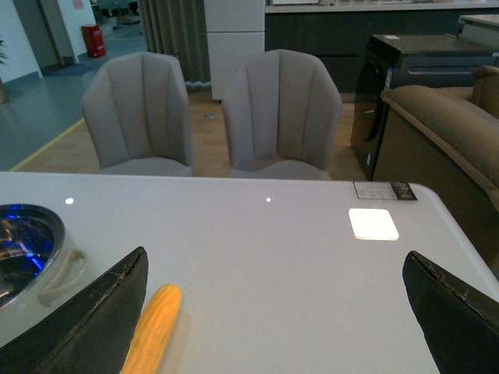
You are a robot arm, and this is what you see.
**Which side of the corn at (157, 321) do I put my fingers on to slide it farther from the gripper, right or left, in the camera view?
(1) right (2) left**
(1) right

**Tapping the pot at (42, 273) on its right edge sends it which way, toward the centre or away from the centre of the image?
(1) away from the centre (2) toward the centre**
(1) away from the centre

**If this image were split down the middle into two tiles, which tile would lack the part of the pot at (42, 273), right or left?
(1) right (2) left**
(1) right

